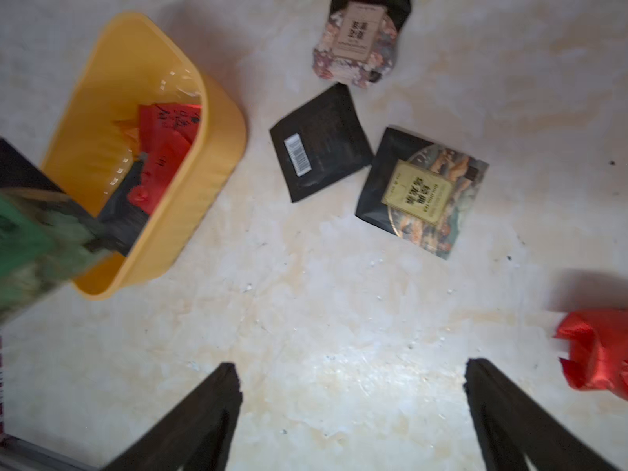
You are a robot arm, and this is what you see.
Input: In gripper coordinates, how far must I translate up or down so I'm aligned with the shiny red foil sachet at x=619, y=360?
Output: 4.4 centimetres down.
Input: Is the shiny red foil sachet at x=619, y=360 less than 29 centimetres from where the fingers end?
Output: Yes.
